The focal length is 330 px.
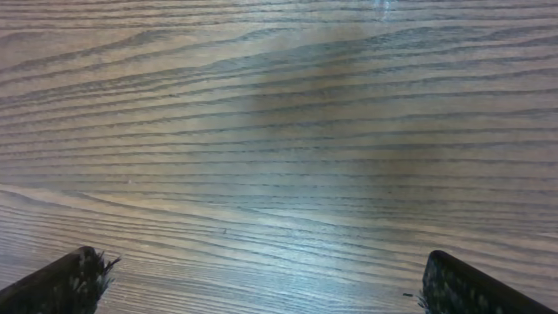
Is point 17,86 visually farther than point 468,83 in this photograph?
Yes

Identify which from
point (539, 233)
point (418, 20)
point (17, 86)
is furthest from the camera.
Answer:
point (17, 86)

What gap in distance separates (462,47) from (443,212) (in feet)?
0.328

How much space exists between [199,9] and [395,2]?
4.34 inches

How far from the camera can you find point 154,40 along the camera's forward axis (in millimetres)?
198

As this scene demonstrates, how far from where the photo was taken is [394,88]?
0.187 metres

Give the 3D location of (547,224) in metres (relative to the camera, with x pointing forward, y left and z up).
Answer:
(0.201, -0.162, -0.041)

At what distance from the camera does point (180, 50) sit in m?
0.198

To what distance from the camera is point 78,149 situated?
23.5 centimetres

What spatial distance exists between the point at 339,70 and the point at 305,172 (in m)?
0.068

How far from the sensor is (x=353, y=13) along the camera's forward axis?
0.176 meters

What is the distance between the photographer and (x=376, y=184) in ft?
0.685

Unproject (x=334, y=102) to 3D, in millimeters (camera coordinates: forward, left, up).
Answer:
(195, -33, 33)

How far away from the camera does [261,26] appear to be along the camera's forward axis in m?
0.185

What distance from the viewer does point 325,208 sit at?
0.221m

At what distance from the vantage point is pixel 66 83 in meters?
0.218

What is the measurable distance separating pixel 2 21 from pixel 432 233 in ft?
1.051

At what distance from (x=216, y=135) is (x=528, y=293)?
0.753 ft

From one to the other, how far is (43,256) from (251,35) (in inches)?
10.51

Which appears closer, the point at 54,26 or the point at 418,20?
the point at 418,20

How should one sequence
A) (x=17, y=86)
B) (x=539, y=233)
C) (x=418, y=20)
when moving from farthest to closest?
1. (x=17, y=86)
2. (x=539, y=233)
3. (x=418, y=20)

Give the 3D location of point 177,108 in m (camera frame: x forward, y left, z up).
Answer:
(0.212, 0.067, 0.032)

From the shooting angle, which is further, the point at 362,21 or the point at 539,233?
the point at 539,233
